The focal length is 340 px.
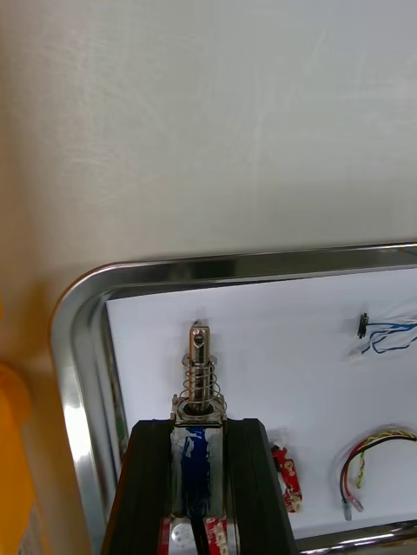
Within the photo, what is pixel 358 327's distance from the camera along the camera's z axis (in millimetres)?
209

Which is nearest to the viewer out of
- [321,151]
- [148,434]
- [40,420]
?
[148,434]

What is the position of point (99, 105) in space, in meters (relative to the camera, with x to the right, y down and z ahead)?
(-0.048, -0.078, 0.161)

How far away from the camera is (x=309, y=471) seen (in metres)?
0.238

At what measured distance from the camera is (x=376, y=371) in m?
0.220

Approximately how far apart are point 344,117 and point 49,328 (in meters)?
0.180

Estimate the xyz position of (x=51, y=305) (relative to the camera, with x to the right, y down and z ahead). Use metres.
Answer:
(-0.081, 0.020, 0.186)

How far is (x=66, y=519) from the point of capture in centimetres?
22.6

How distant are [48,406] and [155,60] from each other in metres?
0.198

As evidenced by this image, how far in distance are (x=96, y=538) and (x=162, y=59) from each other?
0.867ft

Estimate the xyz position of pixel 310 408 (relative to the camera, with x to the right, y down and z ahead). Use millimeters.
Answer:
(72, 91, 222)

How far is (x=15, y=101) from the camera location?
0.516 feet

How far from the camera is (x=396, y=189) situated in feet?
0.621

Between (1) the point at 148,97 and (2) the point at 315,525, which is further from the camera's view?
(2) the point at 315,525

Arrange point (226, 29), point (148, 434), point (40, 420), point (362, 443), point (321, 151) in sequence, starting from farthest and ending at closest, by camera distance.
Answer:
point (362, 443), point (40, 420), point (321, 151), point (226, 29), point (148, 434)

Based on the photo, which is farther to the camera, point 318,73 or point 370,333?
point 370,333

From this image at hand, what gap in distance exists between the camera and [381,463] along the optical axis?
0.243m

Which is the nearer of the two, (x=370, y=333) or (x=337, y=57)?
(x=337, y=57)

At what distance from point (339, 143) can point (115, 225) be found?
125 mm

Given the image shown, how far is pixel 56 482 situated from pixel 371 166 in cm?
27.0

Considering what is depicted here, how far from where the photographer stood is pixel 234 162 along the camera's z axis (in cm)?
17.5

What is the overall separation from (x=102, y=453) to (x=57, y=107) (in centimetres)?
18.3

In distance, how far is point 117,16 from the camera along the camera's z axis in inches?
5.98
